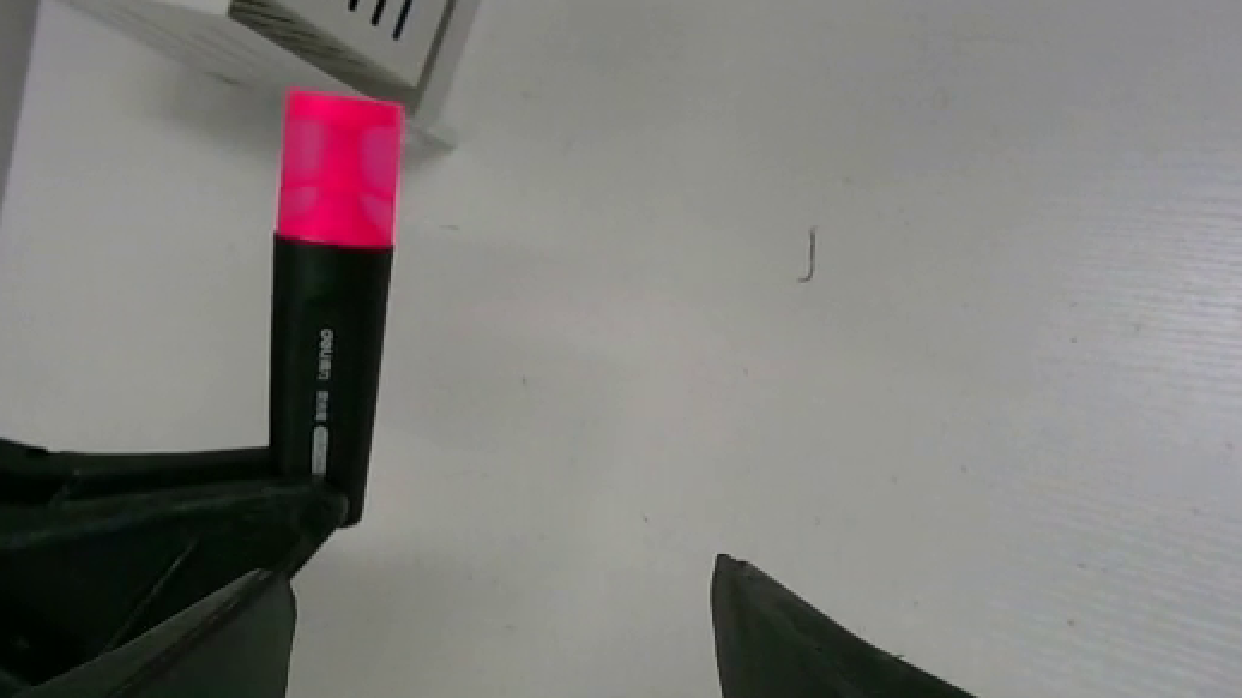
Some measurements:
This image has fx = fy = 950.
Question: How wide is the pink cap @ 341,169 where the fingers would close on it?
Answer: About 1.0 in.

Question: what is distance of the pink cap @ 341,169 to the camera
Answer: I'd estimate 8.4 in.

